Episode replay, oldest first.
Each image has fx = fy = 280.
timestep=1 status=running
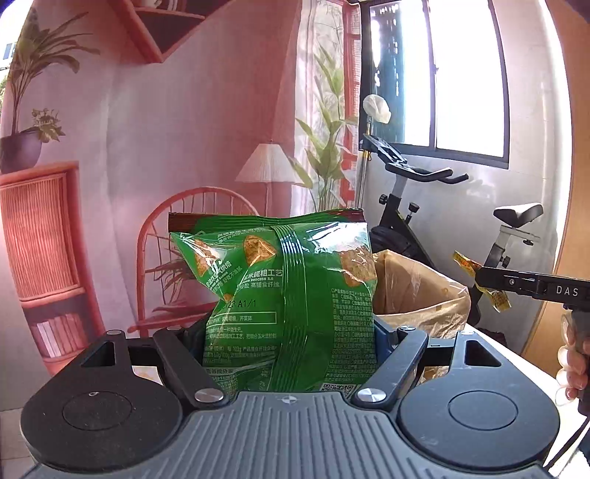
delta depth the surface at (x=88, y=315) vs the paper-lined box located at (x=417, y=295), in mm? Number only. 125
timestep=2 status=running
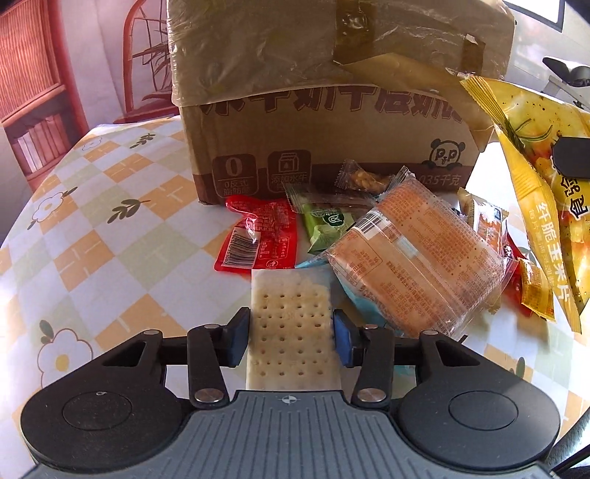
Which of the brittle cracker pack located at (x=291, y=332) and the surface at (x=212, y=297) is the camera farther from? surface at (x=212, y=297)
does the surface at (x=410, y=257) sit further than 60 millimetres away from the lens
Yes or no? yes
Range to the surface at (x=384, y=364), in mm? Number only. 73
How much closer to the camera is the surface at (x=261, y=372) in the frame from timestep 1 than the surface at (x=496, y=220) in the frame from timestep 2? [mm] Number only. 96
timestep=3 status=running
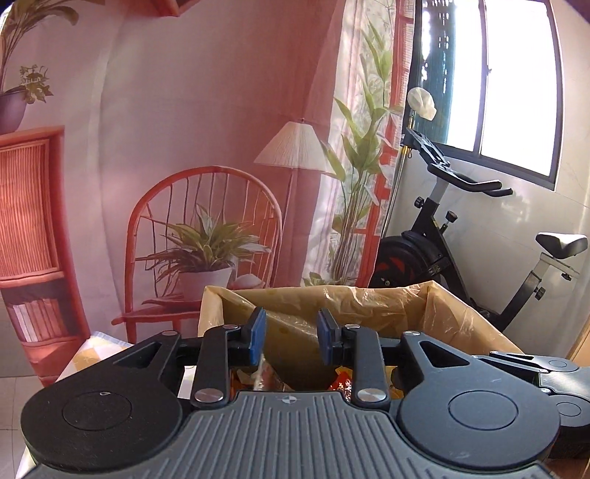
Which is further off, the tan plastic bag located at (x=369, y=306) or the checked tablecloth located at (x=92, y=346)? checked tablecloth
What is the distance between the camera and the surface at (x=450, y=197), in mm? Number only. 1262
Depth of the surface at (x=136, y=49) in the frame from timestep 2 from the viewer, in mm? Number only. 425
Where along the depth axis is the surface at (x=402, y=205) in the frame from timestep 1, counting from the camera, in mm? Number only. 1501
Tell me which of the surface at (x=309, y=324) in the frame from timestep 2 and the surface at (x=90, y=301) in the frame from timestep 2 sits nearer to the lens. surface at (x=309, y=324) in the frame from timestep 2
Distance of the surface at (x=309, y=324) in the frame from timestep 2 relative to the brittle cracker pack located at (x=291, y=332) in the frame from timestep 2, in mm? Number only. 10
